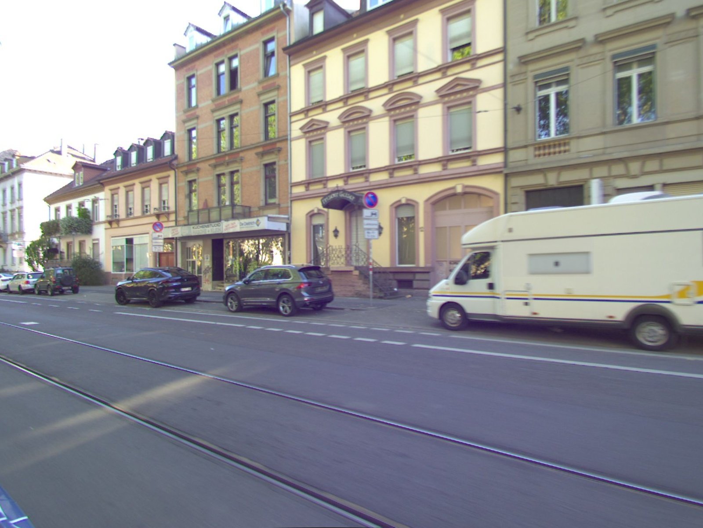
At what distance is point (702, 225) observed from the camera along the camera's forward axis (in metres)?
7.84

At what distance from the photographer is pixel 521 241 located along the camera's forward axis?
9662mm

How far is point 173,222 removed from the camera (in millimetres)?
28759

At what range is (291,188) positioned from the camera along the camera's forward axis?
74.0 ft

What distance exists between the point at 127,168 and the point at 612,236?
1361 inches

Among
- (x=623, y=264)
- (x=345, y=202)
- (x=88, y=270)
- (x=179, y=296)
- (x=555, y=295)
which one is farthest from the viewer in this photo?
(x=88, y=270)

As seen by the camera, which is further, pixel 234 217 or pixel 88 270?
pixel 88 270

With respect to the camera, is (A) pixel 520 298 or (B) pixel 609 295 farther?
(A) pixel 520 298

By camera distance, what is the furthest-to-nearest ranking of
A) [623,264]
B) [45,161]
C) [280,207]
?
[45,161] → [280,207] → [623,264]

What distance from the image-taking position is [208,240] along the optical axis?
87.1ft

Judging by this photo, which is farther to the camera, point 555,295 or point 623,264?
point 555,295

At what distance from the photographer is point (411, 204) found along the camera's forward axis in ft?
60.5

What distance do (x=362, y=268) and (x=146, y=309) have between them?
32.0 ft

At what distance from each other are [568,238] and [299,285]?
25.6 feet

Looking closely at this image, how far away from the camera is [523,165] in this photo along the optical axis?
15.7 metres

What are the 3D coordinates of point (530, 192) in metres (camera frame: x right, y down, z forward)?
(6.34, -2.49, 15.95)

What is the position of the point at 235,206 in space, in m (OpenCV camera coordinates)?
(-7.75, -3.74, 28.78)

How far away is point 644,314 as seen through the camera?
840 cm

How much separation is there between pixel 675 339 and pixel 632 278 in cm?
125

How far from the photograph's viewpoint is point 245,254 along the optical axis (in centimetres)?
2884

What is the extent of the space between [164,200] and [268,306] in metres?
19.1

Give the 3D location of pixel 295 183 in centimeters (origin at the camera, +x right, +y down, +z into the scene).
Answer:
(-286, -402, 2236)

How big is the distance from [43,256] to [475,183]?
3932 cm
